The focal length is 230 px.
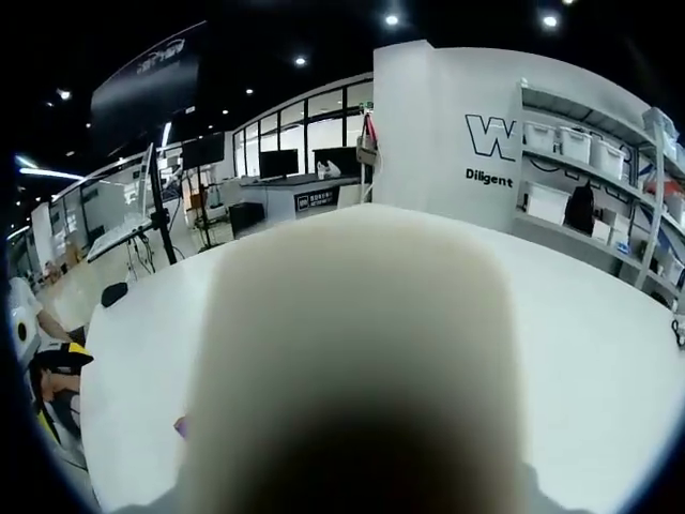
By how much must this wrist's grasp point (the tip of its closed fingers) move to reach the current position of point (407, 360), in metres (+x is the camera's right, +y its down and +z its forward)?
(0.052, 0.053, 0.121)

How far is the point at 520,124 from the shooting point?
1054 millimetres

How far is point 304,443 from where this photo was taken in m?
0.156

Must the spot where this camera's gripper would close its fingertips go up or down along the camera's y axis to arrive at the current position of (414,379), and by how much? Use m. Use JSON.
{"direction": "down", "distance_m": 0.066}

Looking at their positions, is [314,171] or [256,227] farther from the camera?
[314,171]

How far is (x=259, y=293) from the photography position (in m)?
0.370

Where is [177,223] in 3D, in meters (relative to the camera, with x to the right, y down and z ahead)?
(-3.480, -0.914, 3.359)

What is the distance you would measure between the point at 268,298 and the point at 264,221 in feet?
7.208

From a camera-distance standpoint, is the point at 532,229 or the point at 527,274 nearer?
the point at 527,274

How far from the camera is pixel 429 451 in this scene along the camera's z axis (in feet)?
0.474

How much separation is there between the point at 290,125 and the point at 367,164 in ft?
8.803

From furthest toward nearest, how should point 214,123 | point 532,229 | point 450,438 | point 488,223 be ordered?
point 214,123 → point 488,223 → point 532,229 → point 450,438

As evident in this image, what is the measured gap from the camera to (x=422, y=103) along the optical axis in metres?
1.861

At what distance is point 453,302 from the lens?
1.134ft

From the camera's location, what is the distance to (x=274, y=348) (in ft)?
0.870

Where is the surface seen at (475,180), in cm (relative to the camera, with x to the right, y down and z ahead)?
(126.7, -92.8, 196.5)

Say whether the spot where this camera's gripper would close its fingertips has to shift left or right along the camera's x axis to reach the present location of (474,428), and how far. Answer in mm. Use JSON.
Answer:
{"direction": "right", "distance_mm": 107}

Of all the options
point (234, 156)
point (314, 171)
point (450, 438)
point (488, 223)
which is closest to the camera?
point (450, 438)

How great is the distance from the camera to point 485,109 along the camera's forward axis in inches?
61.81

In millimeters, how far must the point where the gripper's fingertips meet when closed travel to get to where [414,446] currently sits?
116

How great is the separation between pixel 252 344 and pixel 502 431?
31.6 cm

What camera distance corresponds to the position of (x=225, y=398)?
0.188 meters

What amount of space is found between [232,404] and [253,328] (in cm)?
12.5

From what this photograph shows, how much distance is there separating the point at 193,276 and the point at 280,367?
348 millimetres

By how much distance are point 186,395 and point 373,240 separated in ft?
1.764

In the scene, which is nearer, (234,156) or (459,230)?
(459,230)

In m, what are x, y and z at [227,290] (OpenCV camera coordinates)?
(-0.238, 0.040, 0.376)
